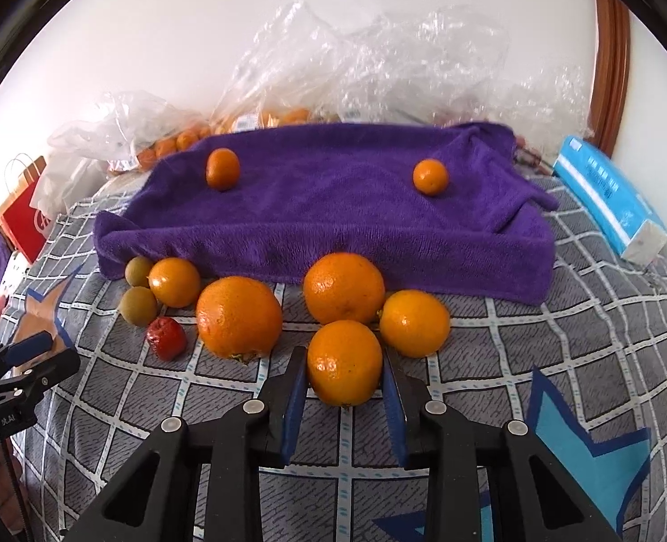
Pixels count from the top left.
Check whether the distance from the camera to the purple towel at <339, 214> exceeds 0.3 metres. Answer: nope
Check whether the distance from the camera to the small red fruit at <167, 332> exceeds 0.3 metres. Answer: nope
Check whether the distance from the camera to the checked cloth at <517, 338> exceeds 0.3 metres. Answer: nope
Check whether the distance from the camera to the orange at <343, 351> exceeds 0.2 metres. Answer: nope
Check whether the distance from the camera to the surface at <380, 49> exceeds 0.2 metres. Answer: yep
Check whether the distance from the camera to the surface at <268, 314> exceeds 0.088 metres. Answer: yep
